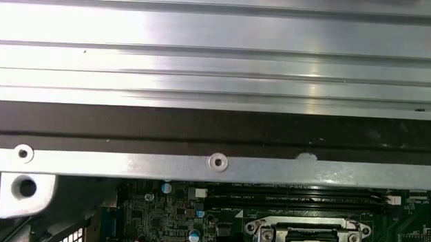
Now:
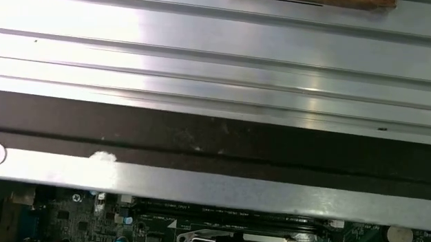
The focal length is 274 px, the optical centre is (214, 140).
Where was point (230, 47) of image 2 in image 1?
[273, 43]
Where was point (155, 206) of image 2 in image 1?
[223, 199]
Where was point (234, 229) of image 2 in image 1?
[296, 214]
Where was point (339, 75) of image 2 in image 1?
[376, 61]
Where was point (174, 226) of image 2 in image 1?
[241, 216]
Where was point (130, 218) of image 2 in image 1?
[202, 212]
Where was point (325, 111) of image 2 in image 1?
[365, 97]
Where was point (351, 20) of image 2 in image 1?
[385, 7]
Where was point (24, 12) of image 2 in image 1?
[73, 24]
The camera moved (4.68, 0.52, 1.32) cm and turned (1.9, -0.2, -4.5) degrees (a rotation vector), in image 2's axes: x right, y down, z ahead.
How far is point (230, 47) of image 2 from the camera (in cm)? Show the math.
Match in image 1: (273, 43)
Lens distortion: small
With the camera's turn undone = (273, 43) rotated by (-1.9, 0.2, 4.5) degrees = (280, 58)
Shift in x = 280 - 230 = 50 px
Pixels from centre = 280 - 214 = 66 px
Depth = (focal length · move right - pixels from centre · move ahead) / shift = (274 · 4.68 - 66 · 1.32) / 50 = (1282.32 - 87.12) / 50 = 1195.2 / 50 = 23.9 cm
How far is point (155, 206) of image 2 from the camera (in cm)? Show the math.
Match in image 1: (223, 199)
Lens distortion: small
With the camera's turn undone = (223, 199) rotated by (-1.9, 0.2, 4.5) degrees = (219, 209)
Shift in x = 219 - 155 = 64 px
Pixels from centre = 219 - 214 = 5 px
Depth = (focal length · move right - pixels from centre · move ahead) / shift = (274 · 4.68 - 5 · 1.32) / 64 = (1282.32 - 6.6) / 64 = 1275.72 / 64 = 19.9 cm
